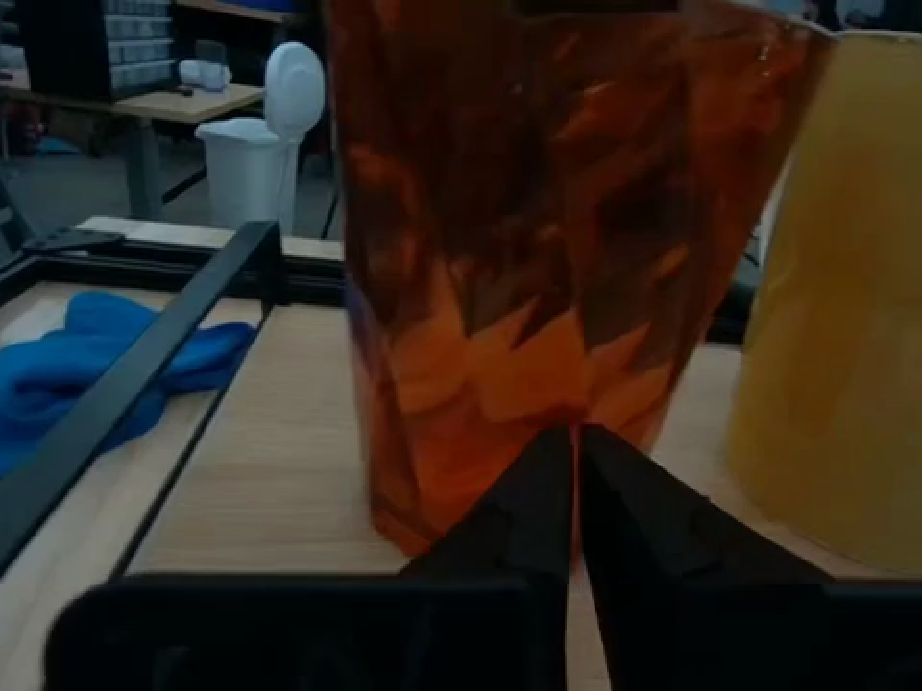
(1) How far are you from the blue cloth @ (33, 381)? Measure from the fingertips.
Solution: 38.8 centimeters.
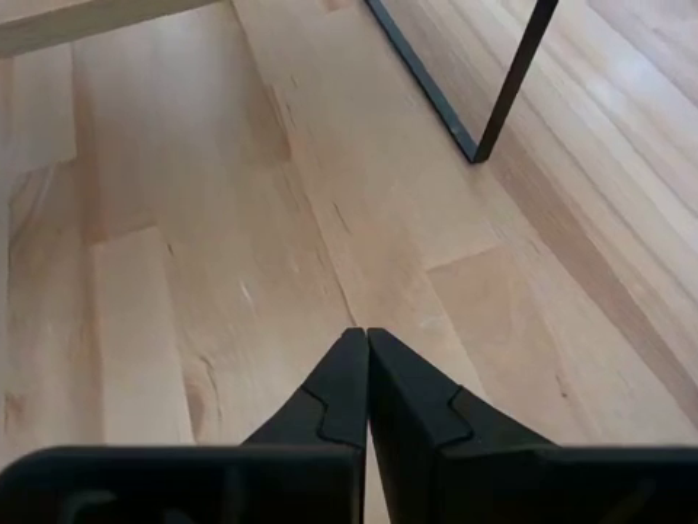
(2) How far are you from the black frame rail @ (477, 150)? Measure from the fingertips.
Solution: 21.6 centimeters.
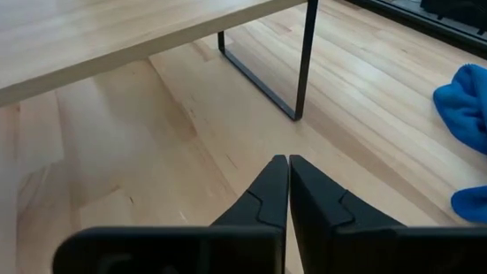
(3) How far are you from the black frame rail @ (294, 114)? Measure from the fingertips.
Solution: 23.0 centimeters.
